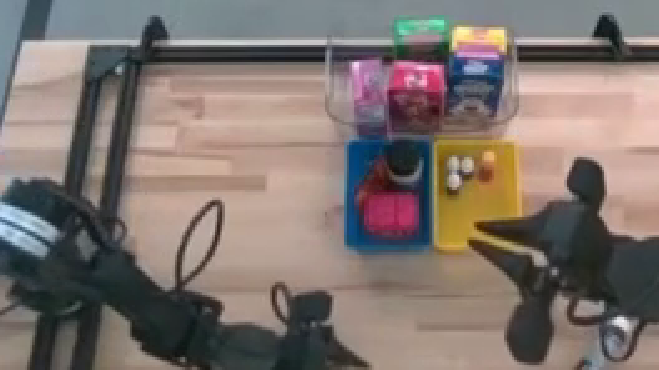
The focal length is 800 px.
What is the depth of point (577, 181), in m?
0.722
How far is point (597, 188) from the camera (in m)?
0.731
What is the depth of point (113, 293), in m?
0.724
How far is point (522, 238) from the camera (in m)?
0.747
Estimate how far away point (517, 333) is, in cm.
66.2
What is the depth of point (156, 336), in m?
0.847
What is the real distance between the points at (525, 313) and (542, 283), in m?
0.037
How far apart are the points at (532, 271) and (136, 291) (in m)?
0.378
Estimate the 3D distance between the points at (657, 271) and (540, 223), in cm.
14.2
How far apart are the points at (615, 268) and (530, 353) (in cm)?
10.1
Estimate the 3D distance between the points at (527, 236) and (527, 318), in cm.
9.6
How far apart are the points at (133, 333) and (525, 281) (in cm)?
43.7
